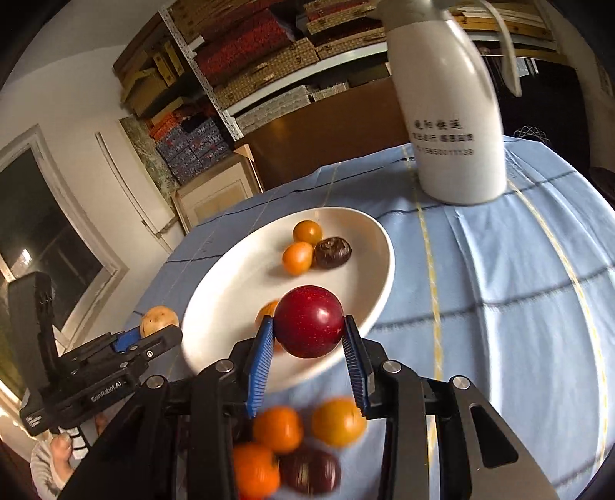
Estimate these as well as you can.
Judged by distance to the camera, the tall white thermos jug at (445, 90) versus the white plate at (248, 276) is closer.
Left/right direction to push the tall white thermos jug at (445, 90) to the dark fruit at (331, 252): left.
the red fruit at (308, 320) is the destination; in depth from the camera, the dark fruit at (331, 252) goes closer
